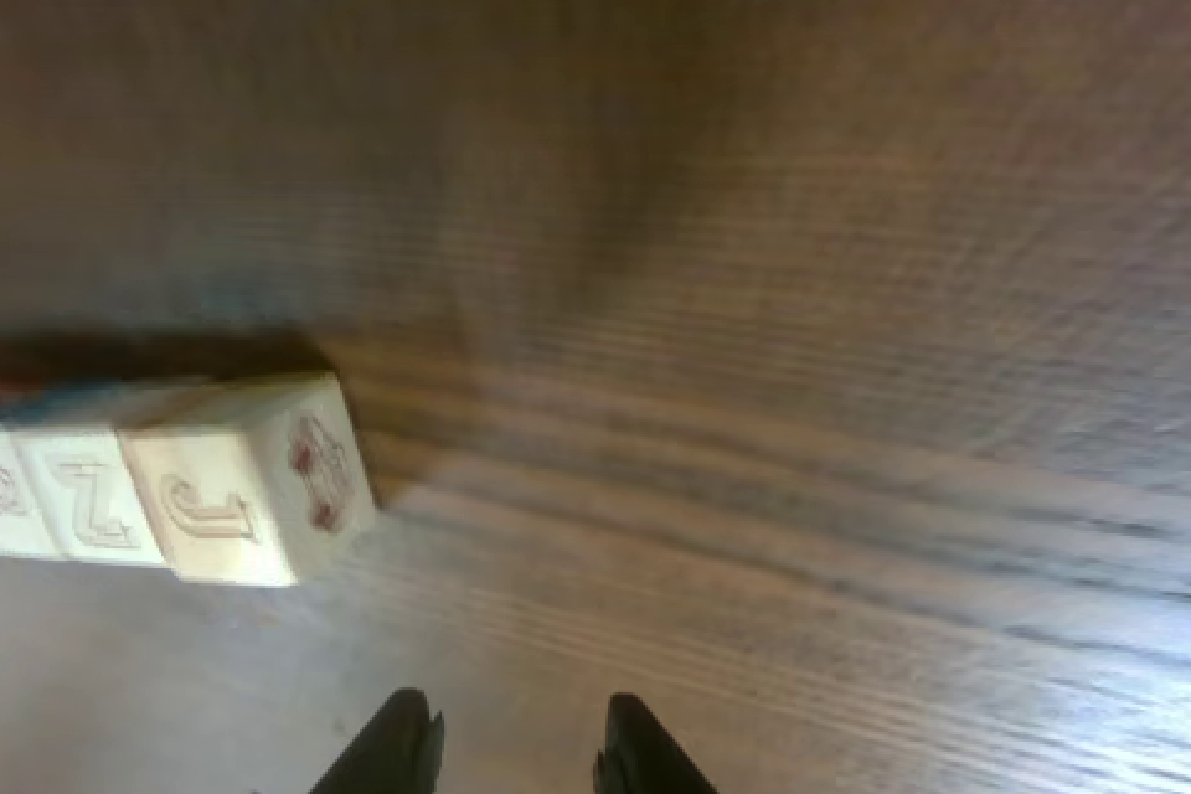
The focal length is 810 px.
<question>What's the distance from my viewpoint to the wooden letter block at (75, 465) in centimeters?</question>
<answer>15.7 cm.</answer>
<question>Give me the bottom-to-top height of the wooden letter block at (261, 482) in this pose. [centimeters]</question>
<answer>3.0 cm.</answer>
